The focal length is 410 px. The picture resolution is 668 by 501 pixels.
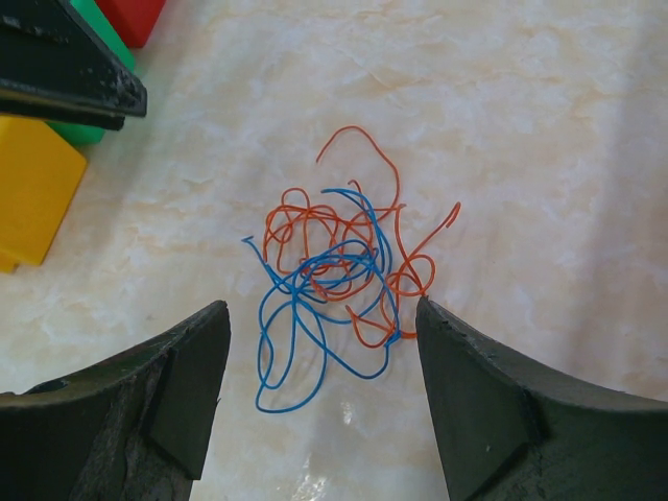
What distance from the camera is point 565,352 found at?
24.3 cm

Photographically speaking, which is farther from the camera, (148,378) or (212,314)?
(212,314)

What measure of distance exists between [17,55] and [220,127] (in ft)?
0.695

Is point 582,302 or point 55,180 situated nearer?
point 582,302

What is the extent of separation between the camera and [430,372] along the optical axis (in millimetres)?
129

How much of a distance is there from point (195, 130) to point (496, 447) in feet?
1.144

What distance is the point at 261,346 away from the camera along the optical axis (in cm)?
27.1

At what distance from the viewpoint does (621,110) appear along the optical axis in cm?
30.5

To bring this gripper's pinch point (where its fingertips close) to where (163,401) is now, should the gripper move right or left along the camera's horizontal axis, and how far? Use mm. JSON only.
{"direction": "left", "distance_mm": 33}

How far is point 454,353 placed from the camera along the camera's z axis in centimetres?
10.5

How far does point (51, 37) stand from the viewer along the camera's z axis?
152 mm

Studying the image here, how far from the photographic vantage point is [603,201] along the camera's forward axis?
27.7cm

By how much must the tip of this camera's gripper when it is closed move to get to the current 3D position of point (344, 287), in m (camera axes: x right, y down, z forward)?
(0.011, 0.003, 0.130)

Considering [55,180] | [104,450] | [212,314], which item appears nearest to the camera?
[104,450]

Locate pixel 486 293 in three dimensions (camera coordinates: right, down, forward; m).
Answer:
(0.099, 0.026, 0.264)

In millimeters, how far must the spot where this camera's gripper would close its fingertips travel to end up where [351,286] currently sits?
130

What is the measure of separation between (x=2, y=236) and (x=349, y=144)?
0.261 meters

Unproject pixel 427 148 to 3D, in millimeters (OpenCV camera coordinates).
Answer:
(72, -81, 315)

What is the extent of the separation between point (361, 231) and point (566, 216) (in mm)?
140

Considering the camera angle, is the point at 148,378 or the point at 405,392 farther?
the point at 405,392

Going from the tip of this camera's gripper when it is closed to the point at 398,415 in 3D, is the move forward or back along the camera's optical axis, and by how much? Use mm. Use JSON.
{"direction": "forward", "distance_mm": 93}

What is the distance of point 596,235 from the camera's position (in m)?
0.269

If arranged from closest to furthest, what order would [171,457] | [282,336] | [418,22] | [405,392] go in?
[171,457]
[405,392]
[282,336]
[418,22]

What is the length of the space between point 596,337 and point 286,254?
0.205 meters

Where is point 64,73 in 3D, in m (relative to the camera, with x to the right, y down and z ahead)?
(-0.104, -0.070, 0.156)

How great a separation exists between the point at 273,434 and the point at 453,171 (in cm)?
22.0

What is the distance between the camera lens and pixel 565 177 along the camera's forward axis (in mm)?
289
